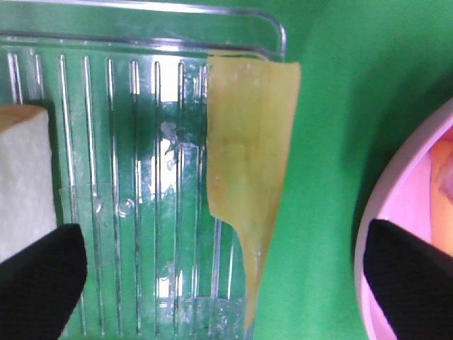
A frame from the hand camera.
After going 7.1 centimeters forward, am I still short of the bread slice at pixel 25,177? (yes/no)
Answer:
No
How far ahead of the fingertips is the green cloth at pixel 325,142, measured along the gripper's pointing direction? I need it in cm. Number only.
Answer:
7
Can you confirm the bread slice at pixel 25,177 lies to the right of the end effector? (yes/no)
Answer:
No
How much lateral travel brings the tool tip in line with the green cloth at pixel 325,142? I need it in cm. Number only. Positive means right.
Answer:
+5
